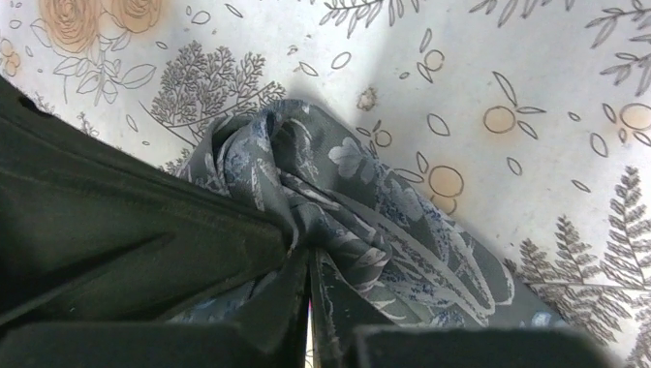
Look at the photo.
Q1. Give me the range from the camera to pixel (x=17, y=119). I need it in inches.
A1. approx. 4.0 inches

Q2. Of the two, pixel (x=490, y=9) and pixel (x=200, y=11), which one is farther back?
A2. pixel (x=200, y=11)

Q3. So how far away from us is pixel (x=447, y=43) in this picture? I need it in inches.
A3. approx. 5.1 inches

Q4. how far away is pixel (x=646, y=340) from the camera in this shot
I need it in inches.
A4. approx. 4.7 inches

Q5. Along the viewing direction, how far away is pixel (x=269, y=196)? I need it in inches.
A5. approx. 5.2 inches

